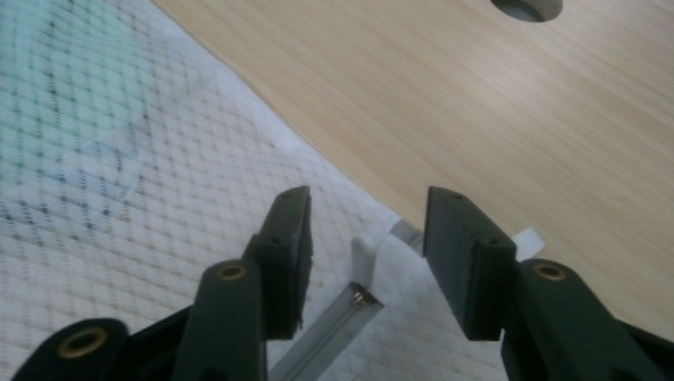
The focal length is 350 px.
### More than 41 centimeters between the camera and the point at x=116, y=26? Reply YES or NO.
NO

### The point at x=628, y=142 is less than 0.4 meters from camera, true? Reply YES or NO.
YES

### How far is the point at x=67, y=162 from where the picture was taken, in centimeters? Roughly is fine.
14 centimeters

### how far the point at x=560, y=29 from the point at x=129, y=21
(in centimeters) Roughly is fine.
25 centimeters

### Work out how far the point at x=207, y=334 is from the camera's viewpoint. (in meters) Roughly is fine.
0.06 meters

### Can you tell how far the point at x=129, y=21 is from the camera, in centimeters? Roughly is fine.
17 centimeters

